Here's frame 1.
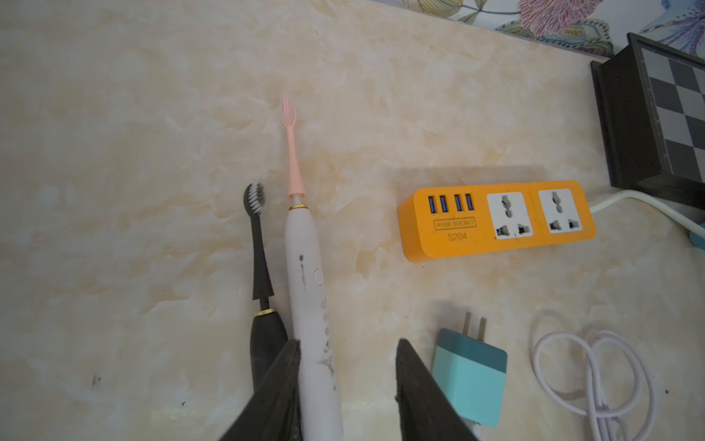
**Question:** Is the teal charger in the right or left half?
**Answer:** Right.

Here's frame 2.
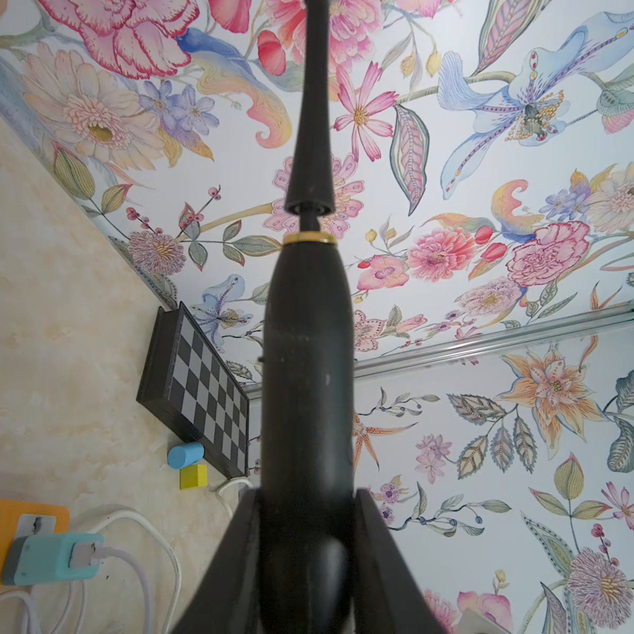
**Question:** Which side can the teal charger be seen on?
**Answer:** Left.

